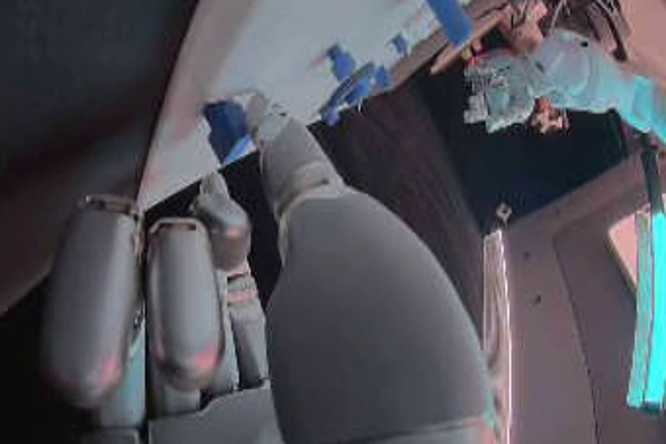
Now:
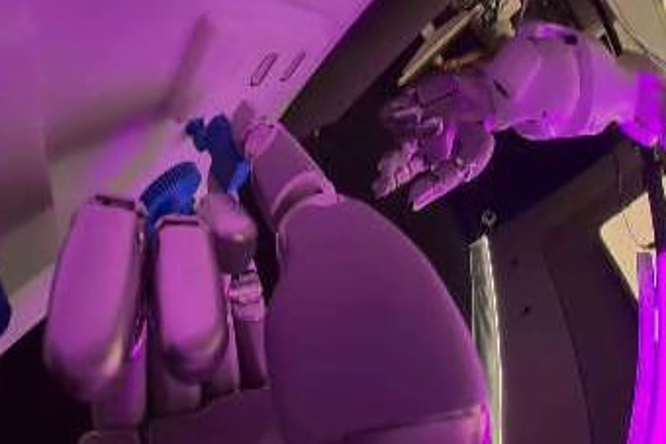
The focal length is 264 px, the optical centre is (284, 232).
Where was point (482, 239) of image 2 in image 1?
[497, 233]
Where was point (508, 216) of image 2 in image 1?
[522, 211]
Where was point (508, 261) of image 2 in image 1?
[520, 253]
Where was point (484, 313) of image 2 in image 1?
[497, 301]
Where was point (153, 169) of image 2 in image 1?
[371, 57]
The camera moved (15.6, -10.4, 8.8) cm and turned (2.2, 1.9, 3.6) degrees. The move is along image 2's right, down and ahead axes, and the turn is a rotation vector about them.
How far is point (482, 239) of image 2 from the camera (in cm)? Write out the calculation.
Match in image 1: (497, 233)
Lens distortion: too large to triangulate
Depth ≈ 243.1 cm
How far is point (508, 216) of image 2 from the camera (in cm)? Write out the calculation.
Match in image 1: (522, 211)
Lens distortion: too large to triangulate
Depth ≈ 218.9 cm
